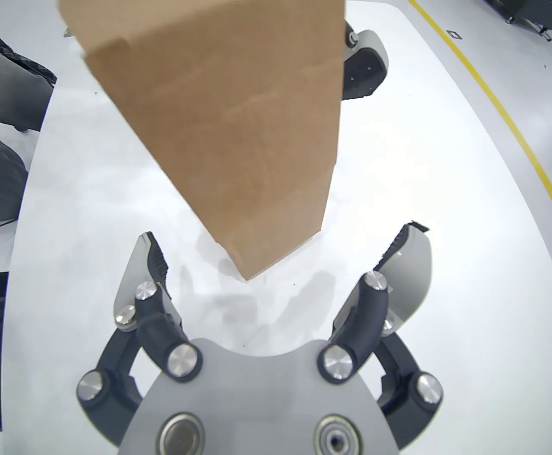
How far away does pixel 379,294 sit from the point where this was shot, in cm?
Approx. 6.9 centimeters.
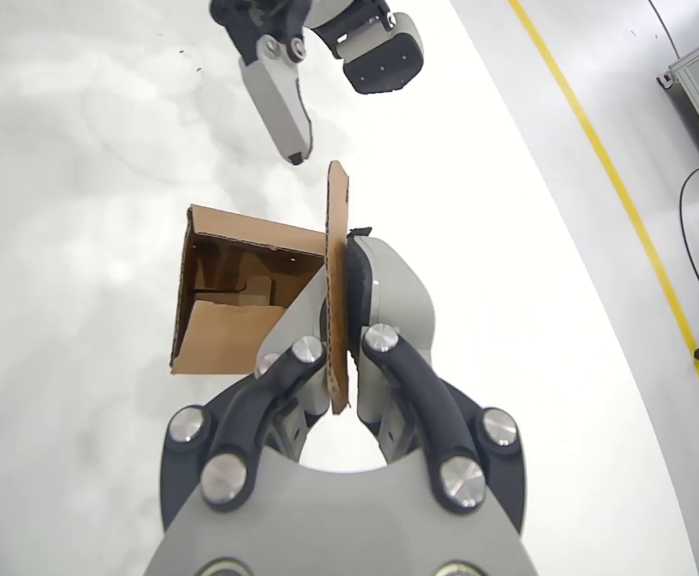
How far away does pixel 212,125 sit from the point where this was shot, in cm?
Approx. 26.7 centimeters.
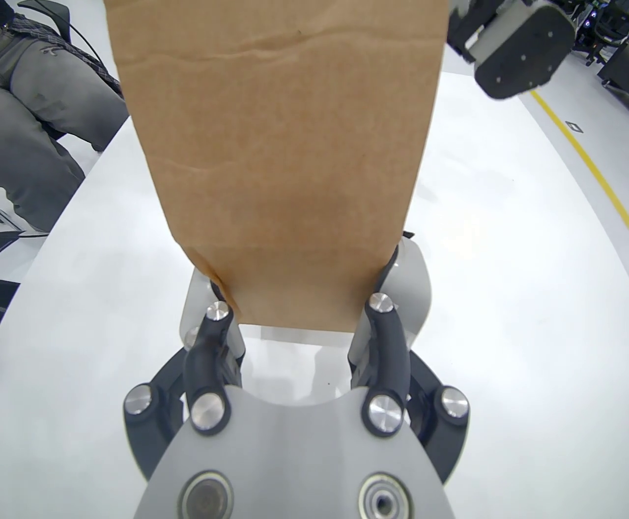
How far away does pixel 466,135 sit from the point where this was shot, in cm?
Approx. 29.6 centimeters.
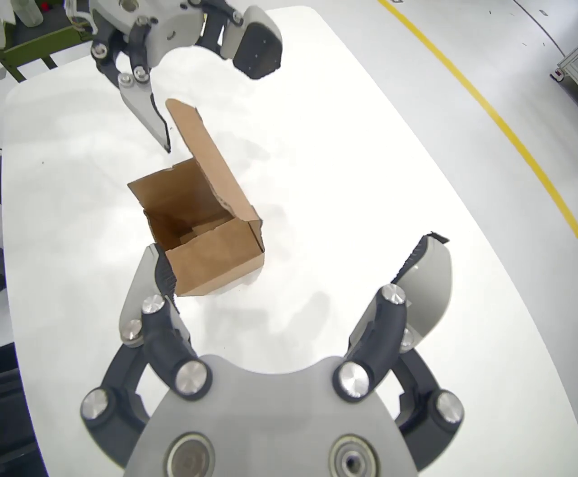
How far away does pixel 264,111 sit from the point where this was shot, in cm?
Approx. 32.6 centimeters.
